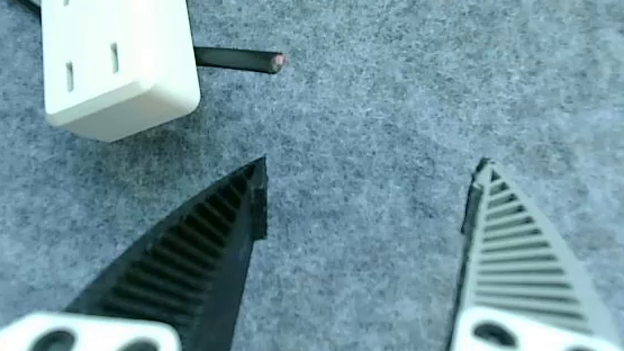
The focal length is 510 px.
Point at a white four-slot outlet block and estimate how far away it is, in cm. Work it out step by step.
Position in the image: (116, 30)
Edges: (43, 37), (187, 15)
Size in pixels = sqrt((187 - 43)**2 + (37 - 15)**2) = 146 px
True size ~ 3.0 cm
Depth = focal length * true size / size in pixels = 510 * 3.0 / 146 = 10.5 cm
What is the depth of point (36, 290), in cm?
12.6
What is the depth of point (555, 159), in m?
0.13
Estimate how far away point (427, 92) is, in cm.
12.9
